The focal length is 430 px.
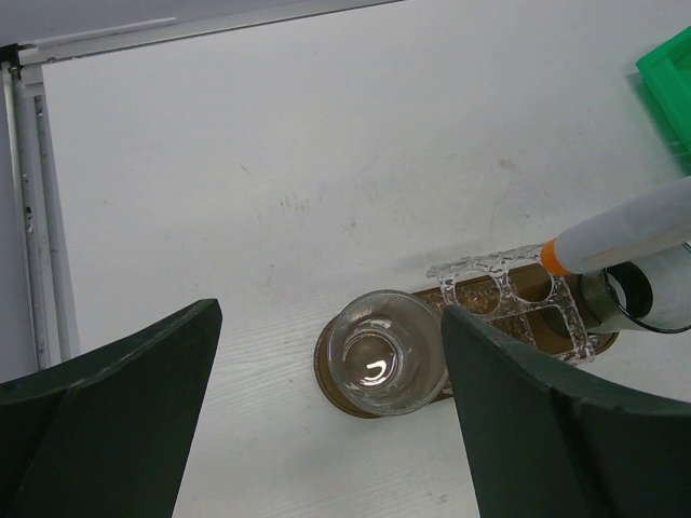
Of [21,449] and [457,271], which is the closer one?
[21,449]

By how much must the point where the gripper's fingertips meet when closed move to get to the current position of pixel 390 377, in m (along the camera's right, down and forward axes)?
(0.044, 0.077, 0.203)

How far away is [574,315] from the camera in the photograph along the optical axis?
32.6 cm

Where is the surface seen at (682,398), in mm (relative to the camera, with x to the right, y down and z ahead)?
(341, 135, 421)

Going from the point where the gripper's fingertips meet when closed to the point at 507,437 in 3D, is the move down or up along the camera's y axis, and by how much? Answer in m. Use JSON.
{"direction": "down", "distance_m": 0.019}

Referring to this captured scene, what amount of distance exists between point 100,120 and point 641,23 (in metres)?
0.699

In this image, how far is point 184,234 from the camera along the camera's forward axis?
1.431ft

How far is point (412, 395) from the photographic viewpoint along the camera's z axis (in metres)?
0.295

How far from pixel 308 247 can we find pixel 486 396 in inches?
13.75

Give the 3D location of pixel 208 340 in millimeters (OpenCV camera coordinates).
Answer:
(-44, 25, 139)

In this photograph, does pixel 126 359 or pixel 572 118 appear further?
pixel 572 118

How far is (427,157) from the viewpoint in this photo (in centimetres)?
48.3

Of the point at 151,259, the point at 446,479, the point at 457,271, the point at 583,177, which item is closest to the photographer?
the point at 457,271

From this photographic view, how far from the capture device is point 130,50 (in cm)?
49.8

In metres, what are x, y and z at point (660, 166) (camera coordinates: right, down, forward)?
(0.379, -0.116, 0.501)

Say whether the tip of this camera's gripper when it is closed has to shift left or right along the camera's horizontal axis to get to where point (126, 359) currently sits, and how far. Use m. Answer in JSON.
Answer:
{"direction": "left", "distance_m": 0.042}

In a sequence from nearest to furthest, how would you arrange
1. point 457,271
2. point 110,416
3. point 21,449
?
point 21,449 → point 110,416 → point 457,271

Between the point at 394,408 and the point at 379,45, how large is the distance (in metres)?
0.442

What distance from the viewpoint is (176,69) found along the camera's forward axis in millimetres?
494

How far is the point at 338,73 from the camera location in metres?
0.508

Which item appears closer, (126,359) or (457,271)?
(126,359)

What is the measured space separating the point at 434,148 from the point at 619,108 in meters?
0.249

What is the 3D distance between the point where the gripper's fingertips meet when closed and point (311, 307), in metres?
0.276

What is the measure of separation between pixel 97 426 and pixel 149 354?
0.071 feet

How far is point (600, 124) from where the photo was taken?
1.685ft

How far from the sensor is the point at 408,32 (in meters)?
0.534

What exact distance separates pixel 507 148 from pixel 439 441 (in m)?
0.333
